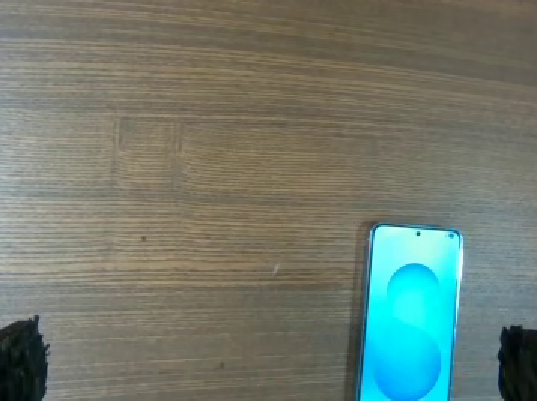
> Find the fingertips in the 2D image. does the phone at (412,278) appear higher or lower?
higher
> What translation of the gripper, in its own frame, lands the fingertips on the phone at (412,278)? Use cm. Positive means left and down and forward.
(-9.0, 13.6, 20.1)
